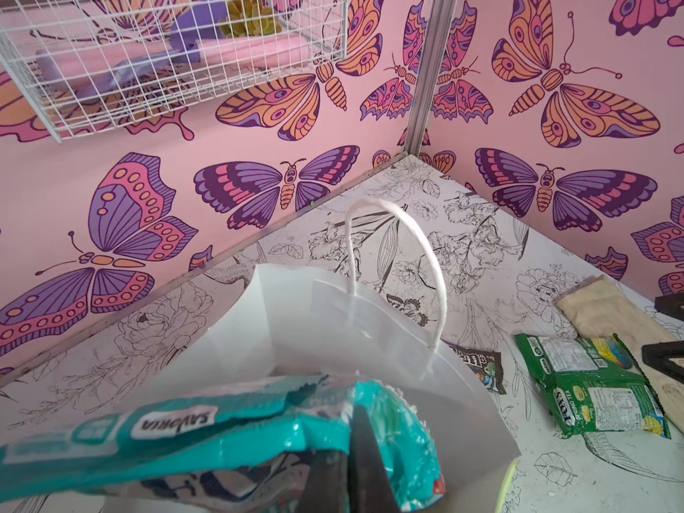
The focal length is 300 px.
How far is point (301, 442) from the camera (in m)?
0.081
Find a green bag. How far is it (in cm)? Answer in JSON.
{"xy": [600, 393], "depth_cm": 39.8}
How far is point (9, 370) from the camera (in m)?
0.428
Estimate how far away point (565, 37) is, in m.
0.510
